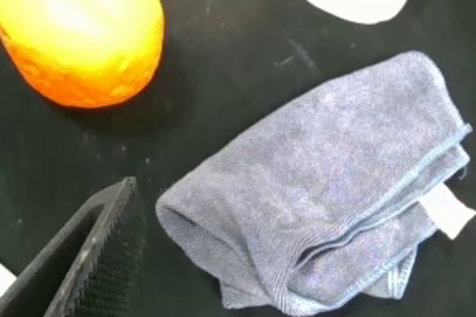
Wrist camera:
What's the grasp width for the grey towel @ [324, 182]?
Around 0.120 m across.
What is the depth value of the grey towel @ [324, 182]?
I'd estimate 0.283 m.
